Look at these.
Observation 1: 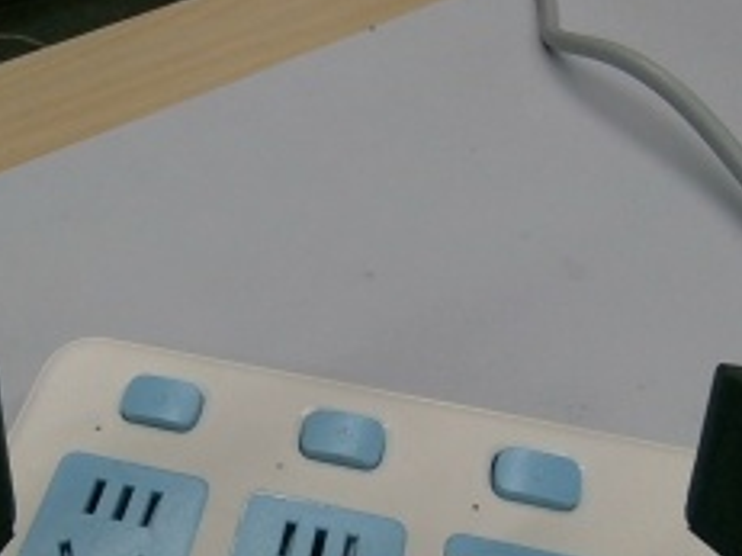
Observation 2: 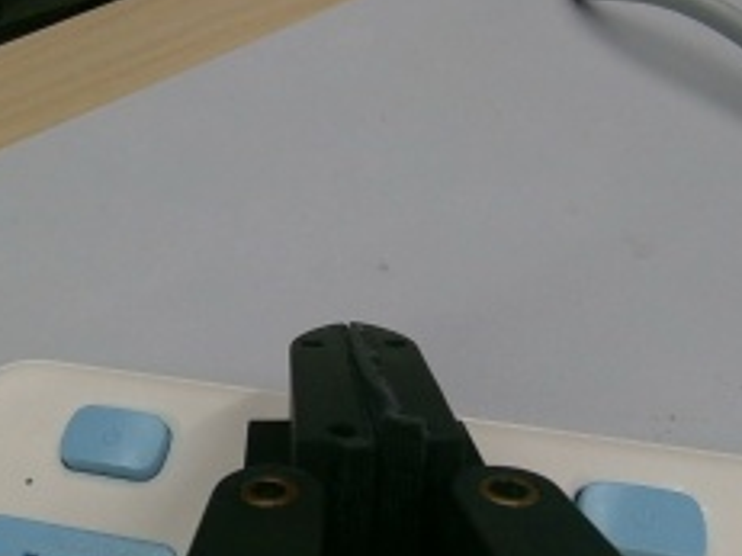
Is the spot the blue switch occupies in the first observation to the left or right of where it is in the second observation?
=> right
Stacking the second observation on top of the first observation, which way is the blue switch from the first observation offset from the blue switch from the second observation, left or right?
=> right
